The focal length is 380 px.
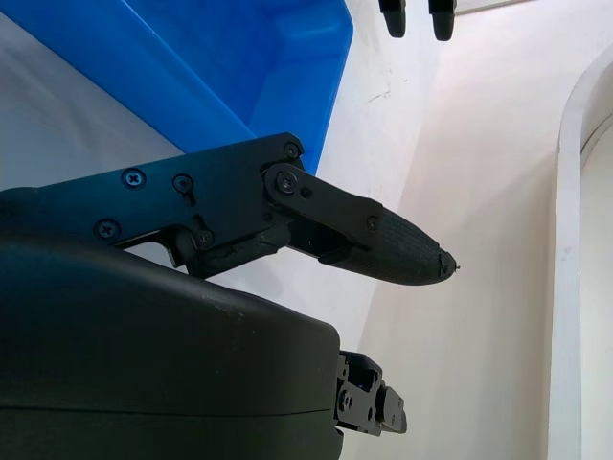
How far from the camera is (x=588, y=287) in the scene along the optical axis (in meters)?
0.66

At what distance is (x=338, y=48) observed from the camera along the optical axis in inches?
11.60

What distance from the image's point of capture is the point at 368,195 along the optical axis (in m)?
0.52

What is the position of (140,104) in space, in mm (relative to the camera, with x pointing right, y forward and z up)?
(-98, 211, 71)

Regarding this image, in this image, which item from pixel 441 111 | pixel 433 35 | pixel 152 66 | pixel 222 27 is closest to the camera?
pixel 152 66

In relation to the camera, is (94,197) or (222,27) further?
(222,27)

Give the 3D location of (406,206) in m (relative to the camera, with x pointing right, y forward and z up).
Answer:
(0.215, 0.879, 0.057)

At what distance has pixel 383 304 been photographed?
0.80 meters

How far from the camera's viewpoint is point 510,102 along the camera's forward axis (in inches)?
33.61

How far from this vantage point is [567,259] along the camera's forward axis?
0.56m

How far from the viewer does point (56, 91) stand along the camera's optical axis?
0.19 metres

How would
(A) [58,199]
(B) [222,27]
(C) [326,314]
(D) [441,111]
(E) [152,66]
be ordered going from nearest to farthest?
(A) [58,199], (E) [152,66], (B) [222,27], (C) [326,314], (D) [441,111]

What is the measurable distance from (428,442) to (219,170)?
2.327 ft

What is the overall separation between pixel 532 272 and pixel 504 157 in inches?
10.41

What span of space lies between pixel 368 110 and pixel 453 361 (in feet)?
1.56

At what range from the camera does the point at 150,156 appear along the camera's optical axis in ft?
0.78

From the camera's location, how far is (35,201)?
2.56 inches

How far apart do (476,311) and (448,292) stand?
2.50 inches

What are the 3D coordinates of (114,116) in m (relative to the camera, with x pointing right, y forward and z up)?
(-0.117, 0.219, 0.067)

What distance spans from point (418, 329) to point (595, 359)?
11.31 inches

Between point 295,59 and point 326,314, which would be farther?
point 326,314

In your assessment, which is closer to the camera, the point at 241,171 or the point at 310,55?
the point at 241,171

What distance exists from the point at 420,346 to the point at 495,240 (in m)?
0.26
